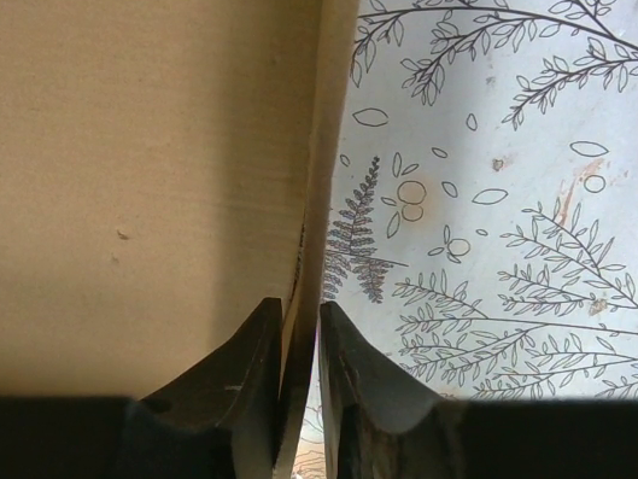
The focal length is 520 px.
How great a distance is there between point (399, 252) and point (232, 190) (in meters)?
0.058

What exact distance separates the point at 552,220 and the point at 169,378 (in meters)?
0.143

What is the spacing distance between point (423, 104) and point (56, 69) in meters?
0.111

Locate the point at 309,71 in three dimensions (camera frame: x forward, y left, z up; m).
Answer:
(0.149, 0.003, 0.048)

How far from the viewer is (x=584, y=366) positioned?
18.3 centimetres

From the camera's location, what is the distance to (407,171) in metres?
0.165

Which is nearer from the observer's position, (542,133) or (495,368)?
(542,133)

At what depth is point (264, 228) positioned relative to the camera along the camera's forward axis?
167mm

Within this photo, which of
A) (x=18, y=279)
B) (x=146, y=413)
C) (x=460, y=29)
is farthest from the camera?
(x=18, y=279)

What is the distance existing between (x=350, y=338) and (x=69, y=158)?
111 mm

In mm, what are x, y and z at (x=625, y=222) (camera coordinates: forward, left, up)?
(167, -97, 5)

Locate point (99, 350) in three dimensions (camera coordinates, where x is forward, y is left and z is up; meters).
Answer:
(0.185, 0.080, -0.040)

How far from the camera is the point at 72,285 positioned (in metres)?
0.177

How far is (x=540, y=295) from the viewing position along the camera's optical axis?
0.176 metres

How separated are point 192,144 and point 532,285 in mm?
119

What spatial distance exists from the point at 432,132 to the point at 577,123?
0.141 feet

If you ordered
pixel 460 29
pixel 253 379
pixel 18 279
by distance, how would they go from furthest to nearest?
1. pixel 18 279
2. pixel 460 29
3. pixel 253 379

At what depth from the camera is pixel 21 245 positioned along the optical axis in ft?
0.568

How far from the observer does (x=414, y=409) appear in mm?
72

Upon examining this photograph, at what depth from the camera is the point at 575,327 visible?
0.587ft

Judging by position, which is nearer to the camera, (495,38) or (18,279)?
(495,38)

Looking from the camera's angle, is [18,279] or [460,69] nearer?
[460,69]

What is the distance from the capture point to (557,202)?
0.545 feet
